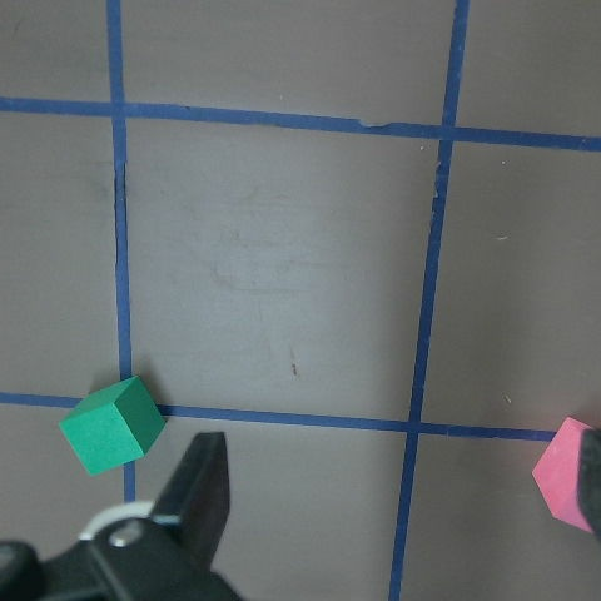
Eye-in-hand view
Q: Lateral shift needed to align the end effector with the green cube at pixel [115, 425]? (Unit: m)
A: Left 0.199m.
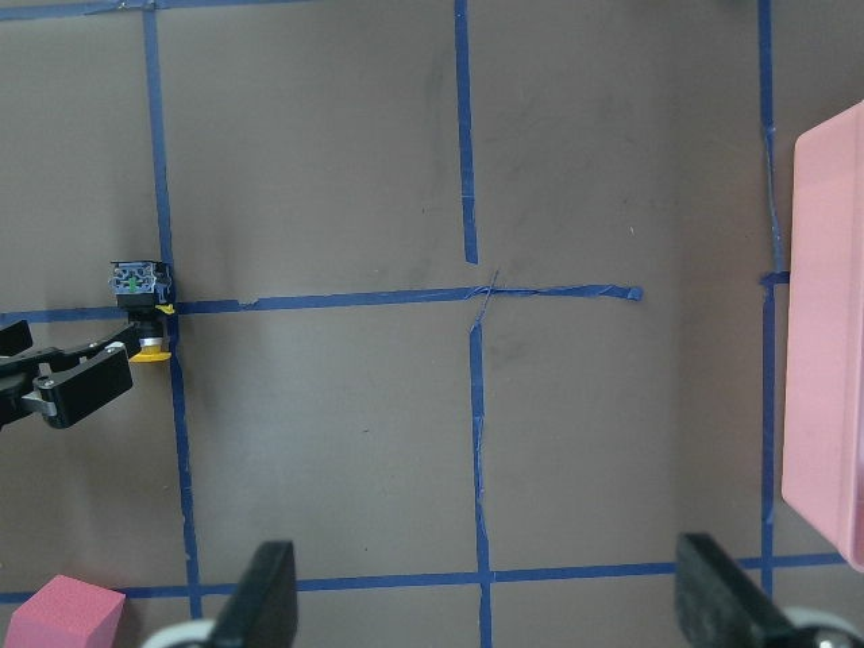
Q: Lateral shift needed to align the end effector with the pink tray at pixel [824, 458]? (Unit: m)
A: Right 0.265m.
